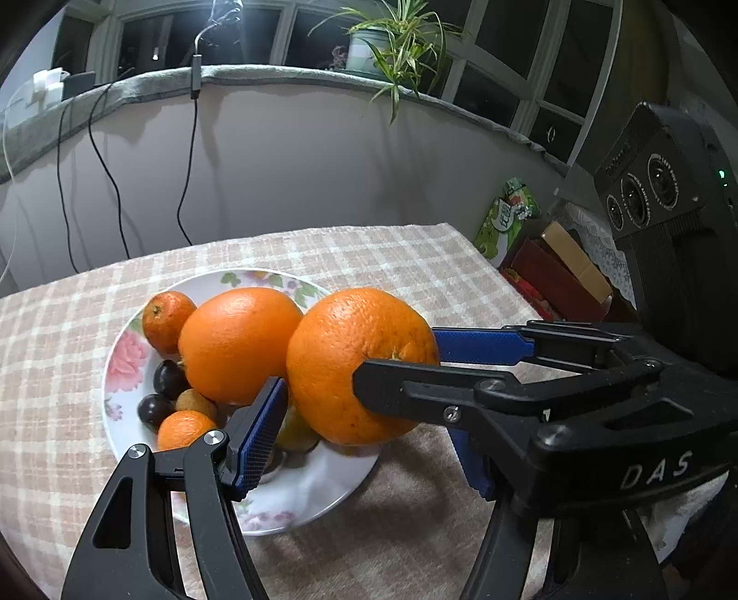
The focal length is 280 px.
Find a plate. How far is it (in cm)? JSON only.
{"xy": [308, 484], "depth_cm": 12.1}
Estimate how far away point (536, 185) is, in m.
0.736
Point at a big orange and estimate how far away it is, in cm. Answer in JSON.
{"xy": [349, 327], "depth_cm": 10.9}
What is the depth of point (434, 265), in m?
0.330
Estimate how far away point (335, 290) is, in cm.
25.9
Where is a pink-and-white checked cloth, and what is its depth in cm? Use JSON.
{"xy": [408, 532], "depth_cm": 12.4}
